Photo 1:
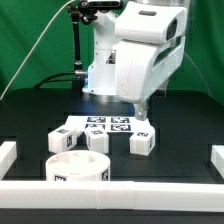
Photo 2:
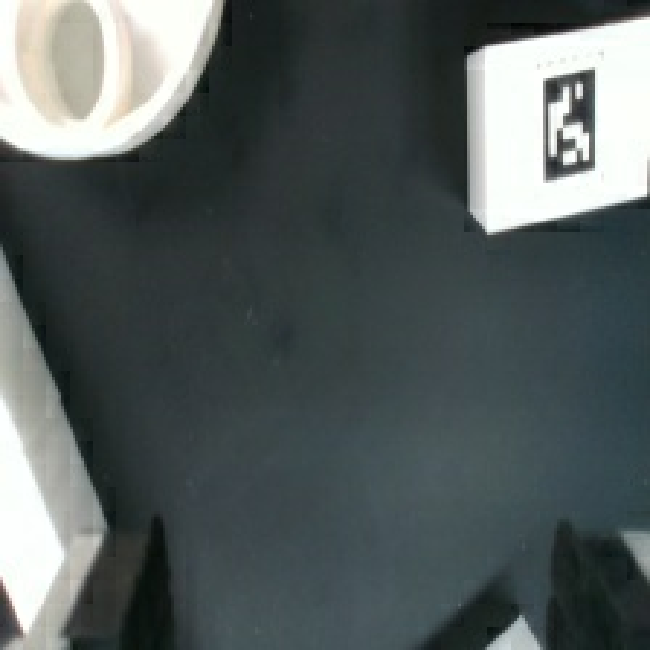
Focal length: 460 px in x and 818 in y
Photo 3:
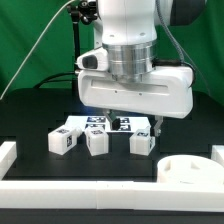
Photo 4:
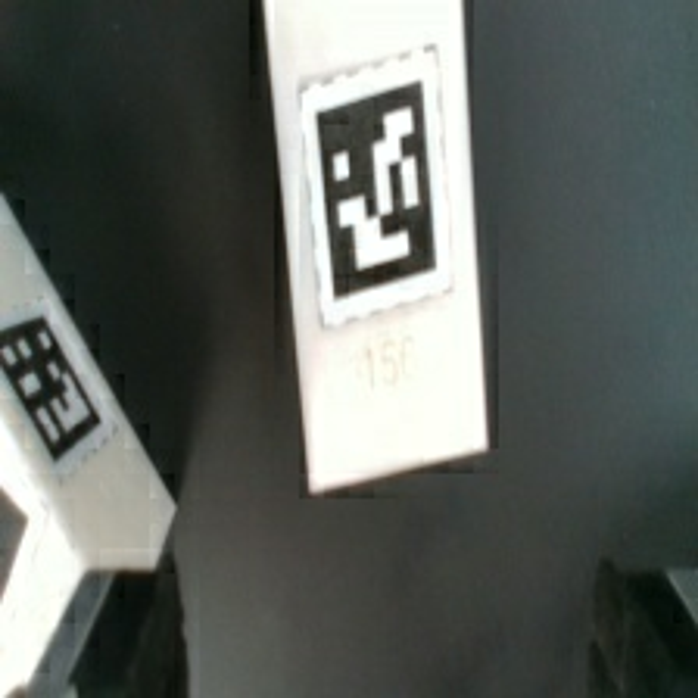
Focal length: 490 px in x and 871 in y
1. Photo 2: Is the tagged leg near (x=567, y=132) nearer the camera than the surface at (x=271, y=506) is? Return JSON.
{"answer": true}
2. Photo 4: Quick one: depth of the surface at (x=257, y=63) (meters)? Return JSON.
{"answer_m": 0.123}
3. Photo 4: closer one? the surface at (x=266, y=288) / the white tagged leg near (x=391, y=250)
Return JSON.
{"answer": "white tagged leg near (x=391, y=250)"}
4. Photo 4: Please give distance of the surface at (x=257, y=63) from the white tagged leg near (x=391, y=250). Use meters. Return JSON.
{"answer_m": 0.052}
